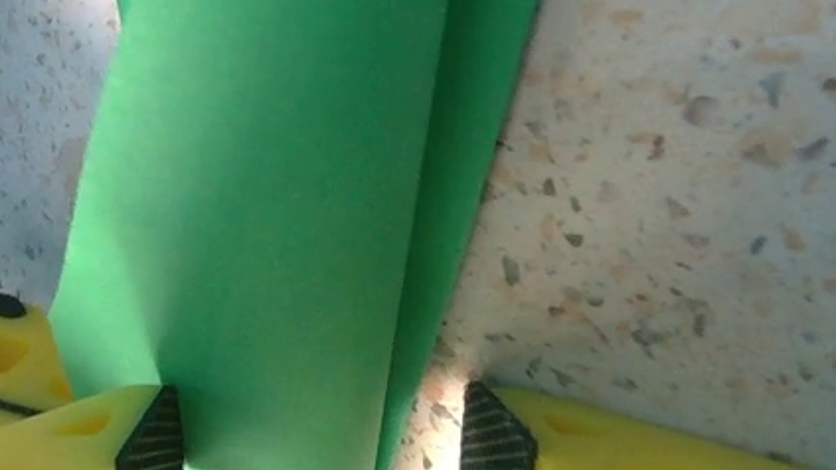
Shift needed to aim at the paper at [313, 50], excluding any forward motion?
2 mm left / 47 mm up.
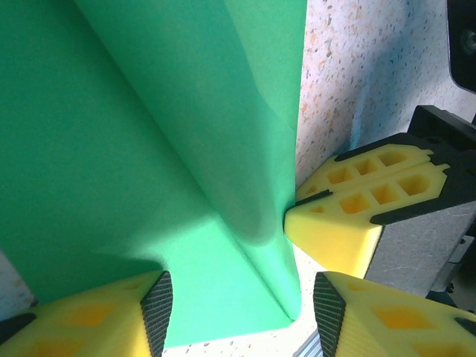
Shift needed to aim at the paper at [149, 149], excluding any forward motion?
23 mm left / 46 mm up.
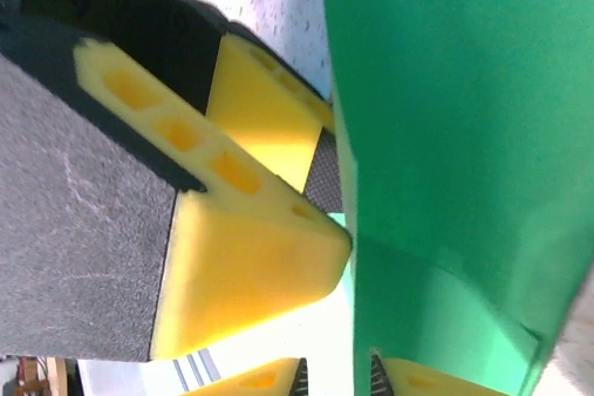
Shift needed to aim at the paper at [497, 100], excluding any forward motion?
35 mm right / 49 mm up.
